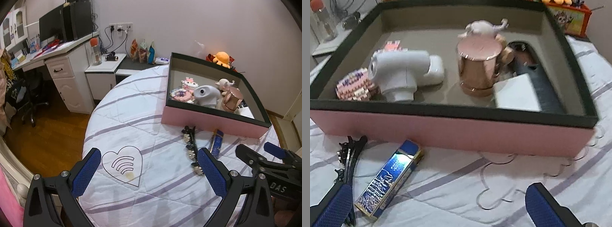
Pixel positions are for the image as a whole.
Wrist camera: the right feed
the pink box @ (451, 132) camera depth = 6.8 in
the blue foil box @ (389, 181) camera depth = 6.7 in
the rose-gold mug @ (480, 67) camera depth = 7.5 in
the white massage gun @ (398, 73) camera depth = 7.8 in
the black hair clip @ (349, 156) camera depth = 7.7 in
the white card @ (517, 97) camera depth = 7.2 in
